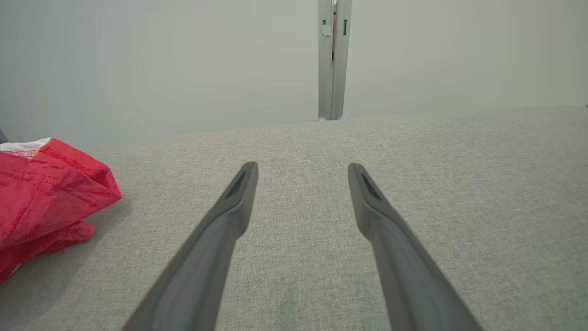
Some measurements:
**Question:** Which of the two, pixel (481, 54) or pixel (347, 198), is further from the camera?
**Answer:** pixel (481, 54)

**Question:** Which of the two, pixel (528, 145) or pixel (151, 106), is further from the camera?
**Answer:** pixel (151, 106)

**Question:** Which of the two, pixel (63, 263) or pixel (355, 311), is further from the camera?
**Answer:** pixel (63, 263)

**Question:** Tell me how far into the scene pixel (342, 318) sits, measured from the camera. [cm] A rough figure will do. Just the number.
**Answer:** 14

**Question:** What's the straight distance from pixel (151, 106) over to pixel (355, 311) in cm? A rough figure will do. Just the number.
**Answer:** 71

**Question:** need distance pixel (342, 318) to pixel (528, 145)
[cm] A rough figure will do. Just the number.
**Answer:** 33

